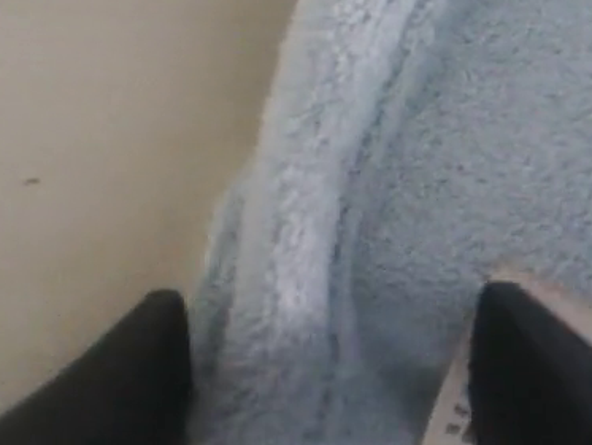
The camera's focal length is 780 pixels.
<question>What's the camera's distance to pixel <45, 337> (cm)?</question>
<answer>~13.1cm</answer>
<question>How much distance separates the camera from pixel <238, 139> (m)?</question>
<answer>~0.147m</answer>
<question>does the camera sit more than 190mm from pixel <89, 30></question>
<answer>no</answer>
